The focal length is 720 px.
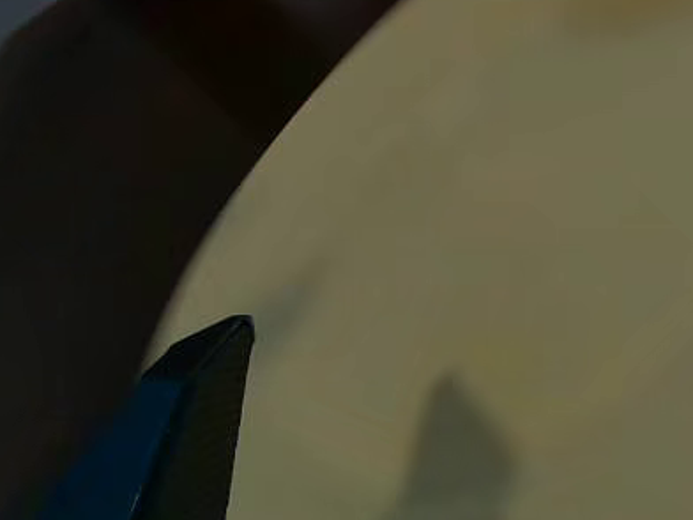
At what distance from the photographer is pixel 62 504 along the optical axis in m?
0.077

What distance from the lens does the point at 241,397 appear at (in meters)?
0.103

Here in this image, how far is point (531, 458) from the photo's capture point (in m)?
0.109

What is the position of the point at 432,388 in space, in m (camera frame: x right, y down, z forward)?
(0.016, 0.024, 0.132)

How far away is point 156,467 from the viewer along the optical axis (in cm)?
7.5

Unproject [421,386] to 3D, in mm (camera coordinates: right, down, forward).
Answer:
(14, 24, 134)

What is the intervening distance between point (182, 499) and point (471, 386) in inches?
2.51

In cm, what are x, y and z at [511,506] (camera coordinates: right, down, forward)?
(2.5, 3.6, 10.5)

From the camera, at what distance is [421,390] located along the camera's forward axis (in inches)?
5.24

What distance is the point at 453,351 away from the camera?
0.140 meters

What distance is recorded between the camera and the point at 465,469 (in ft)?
0.376

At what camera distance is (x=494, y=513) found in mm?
105

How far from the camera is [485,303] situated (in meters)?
0.165
